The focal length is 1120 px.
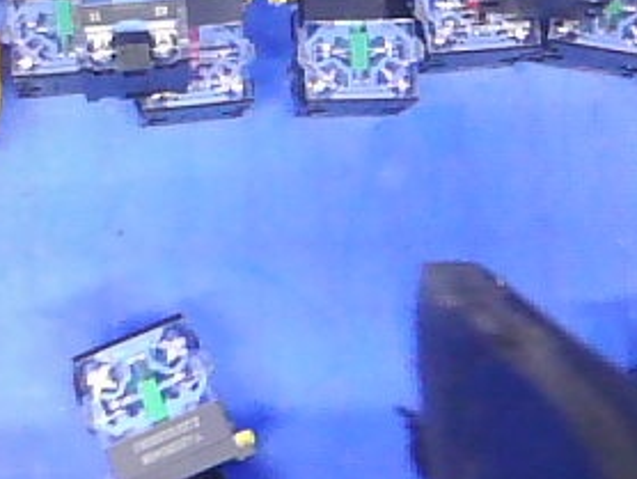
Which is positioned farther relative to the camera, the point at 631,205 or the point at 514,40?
the point at 631,205

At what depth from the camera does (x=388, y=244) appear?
34.7 centimetres

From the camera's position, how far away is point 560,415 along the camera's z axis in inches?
3.66

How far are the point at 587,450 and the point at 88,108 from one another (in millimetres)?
271

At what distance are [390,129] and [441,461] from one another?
239 mm

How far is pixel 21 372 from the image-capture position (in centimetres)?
32.7

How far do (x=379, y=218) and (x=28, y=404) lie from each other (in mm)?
117

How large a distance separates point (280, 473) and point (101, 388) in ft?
0.200

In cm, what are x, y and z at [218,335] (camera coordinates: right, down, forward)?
(-2.9, 2.8, 33.7)

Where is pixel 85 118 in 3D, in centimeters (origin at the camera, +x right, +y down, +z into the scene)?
(-7.1, -3.7, 33.9)

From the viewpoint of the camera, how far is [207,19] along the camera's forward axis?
31.7 cm

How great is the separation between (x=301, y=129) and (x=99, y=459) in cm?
11.4

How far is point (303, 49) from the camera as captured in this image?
1.062 ft

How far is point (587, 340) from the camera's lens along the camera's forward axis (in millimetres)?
349

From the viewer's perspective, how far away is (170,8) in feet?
0.926

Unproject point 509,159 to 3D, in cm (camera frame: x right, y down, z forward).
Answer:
(5.8, -2.5, 35.5)

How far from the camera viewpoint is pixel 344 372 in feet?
1.115

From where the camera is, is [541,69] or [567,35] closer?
[567,35]

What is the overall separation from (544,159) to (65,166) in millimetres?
146

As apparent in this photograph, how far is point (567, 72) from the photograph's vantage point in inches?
14.17

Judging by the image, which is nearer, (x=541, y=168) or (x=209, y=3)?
(x=209, y=3)
